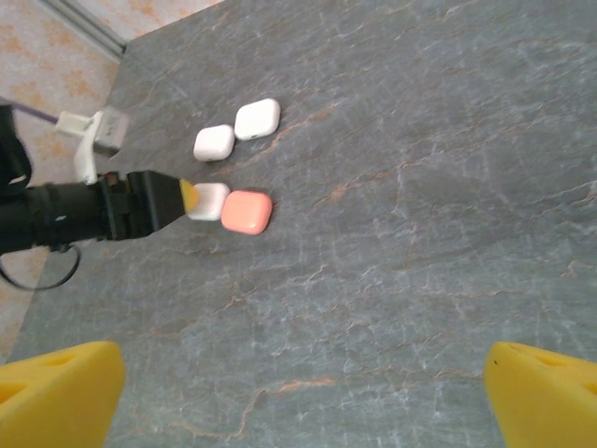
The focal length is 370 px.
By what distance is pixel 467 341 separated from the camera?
0.254 metres

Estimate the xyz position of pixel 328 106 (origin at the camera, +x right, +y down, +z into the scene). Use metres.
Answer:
(0.029, -0.123, 0.394)

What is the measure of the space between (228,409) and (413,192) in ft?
0.852

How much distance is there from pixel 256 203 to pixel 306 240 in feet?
0.220

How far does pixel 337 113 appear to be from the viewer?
0.385 m

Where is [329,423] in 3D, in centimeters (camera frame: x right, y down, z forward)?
(2.2, 15.9, 28.5)

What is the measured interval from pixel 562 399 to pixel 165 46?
734mm

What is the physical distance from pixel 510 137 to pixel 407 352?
0.185 metres

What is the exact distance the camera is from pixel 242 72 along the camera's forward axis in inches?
19.54

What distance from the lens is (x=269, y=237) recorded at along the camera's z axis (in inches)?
14.90

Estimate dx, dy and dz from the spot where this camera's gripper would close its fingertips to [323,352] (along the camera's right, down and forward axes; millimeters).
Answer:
(17, 76, 214)

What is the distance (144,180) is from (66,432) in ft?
0.971

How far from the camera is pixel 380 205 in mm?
324

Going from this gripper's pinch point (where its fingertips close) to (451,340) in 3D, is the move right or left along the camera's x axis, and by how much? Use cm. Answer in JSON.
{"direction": "right", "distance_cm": 10.6}

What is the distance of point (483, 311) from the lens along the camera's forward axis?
0.255 meters

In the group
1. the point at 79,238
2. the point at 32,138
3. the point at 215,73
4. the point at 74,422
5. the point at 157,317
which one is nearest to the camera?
the point at 74,422

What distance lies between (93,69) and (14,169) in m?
0.587

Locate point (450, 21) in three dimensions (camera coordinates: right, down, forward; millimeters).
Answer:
(143, -193, 349)

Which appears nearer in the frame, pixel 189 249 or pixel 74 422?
pixel 74 422

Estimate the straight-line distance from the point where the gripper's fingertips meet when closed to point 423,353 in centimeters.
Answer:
20.4

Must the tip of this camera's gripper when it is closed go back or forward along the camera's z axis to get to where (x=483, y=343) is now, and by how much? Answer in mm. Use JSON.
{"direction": "forward", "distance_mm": 156}

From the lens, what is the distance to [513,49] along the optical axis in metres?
0.306

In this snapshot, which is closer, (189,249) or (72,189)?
(72,189)

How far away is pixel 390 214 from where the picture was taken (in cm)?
31.7

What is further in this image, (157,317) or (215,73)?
(215,73)

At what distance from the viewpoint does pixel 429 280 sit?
0.281 m

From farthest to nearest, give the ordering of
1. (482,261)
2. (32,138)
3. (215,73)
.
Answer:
(32,138) > (215,73) > (482,261)
